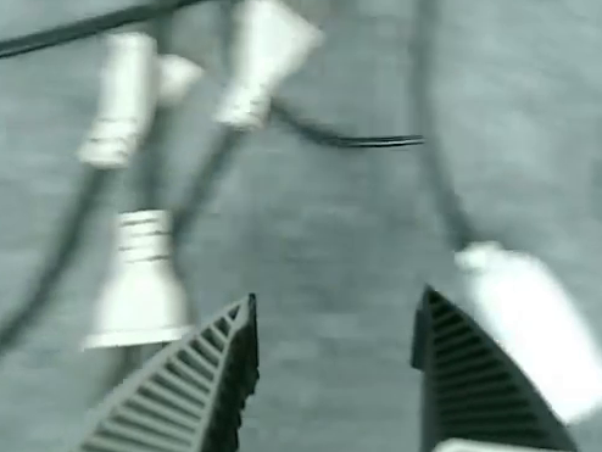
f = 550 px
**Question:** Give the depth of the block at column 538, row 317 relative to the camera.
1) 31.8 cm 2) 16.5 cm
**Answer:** 2) 16.5 cm

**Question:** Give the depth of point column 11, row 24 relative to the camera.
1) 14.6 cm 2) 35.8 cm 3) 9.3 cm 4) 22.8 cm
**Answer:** 1) 14.6 cm

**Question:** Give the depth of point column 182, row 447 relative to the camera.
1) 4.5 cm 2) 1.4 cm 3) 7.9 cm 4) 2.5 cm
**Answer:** 3) 7.9 cm

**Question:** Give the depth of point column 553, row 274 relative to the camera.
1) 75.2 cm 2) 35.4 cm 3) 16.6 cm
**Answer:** 3) 16.6 cm

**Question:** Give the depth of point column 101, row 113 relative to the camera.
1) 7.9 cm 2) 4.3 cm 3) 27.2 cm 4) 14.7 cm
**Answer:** 4) 14.7 cm

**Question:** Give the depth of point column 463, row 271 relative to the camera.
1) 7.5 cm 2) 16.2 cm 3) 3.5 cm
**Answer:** 2) 16.2 cm

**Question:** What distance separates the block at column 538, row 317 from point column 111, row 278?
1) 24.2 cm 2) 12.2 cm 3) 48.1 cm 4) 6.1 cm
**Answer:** 2) 12.2 cm

